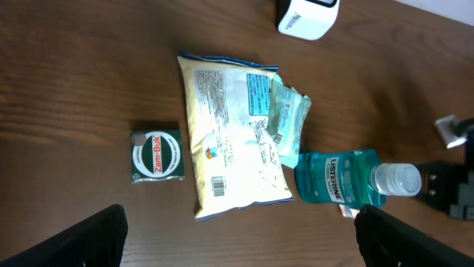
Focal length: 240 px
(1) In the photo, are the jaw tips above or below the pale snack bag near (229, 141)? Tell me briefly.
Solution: In the photo, the jaw tips are below the pale snack bag near (229, 141).
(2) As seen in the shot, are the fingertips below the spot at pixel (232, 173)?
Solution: Yes.
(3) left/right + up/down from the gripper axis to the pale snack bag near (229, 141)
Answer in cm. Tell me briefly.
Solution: Go 1.1 centimeters to the left and 7.1 centimeters down.
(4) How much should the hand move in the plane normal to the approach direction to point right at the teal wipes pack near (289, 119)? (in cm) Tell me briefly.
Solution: Shift 7.4 centimeters to the right and 6.5 centimeters down.
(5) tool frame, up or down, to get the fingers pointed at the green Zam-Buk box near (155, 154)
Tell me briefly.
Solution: The gripper should go down.
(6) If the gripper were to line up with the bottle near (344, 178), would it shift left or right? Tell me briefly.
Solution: Should be right.
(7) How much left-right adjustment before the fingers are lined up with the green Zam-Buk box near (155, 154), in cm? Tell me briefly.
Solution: I'd say 10.0 centimeters to the left.
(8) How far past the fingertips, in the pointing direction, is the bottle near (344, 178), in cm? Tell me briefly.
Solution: 16.5 centimeters in the pointing direction.
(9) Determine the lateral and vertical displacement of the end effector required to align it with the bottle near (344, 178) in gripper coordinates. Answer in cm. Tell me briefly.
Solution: Move 12.7 centimeters to the right and 10.2 centimeters down.
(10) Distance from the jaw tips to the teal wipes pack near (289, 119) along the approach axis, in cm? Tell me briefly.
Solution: Estimated 25.9 centimeters.
